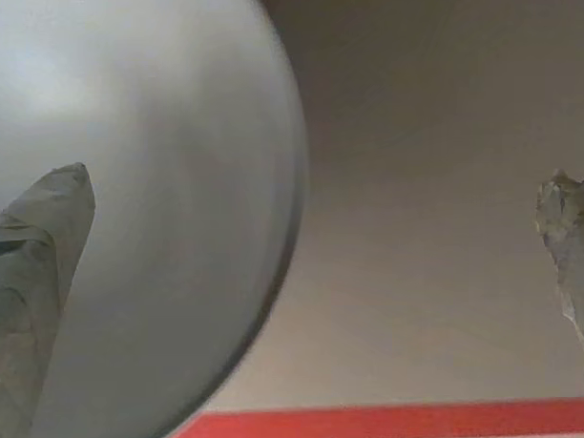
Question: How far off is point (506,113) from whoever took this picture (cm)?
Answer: ~18.4 centimetres.

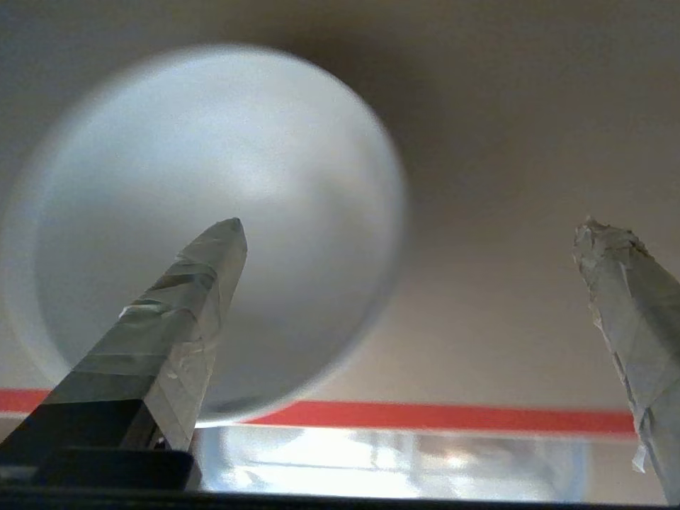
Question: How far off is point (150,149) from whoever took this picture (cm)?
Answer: ~17.5 centimetres.

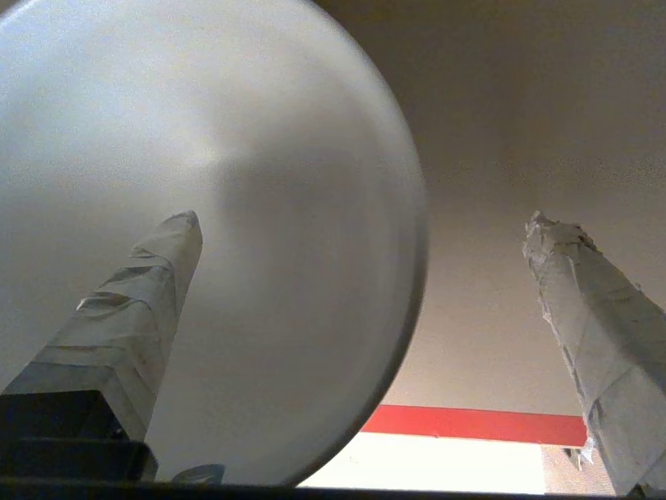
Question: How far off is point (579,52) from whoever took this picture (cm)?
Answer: ~14.0 centimetres.

